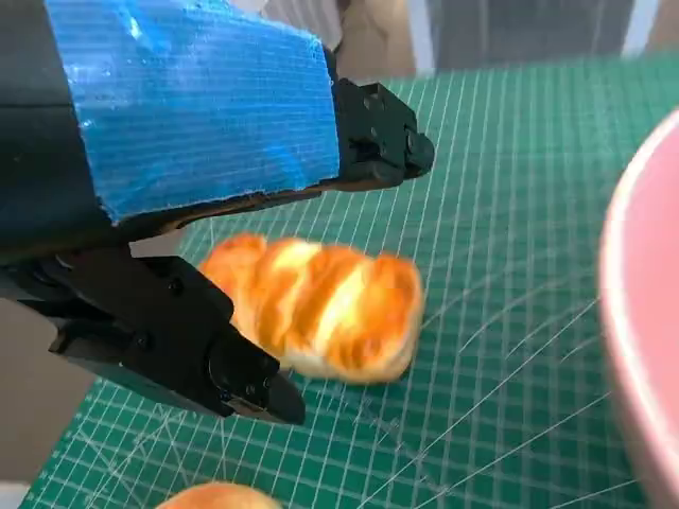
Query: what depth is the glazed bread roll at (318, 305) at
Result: Approximately 17.0 cm
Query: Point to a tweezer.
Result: I can't find the tweezer in this picture.
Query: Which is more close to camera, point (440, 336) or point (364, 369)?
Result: Point (364, 369)
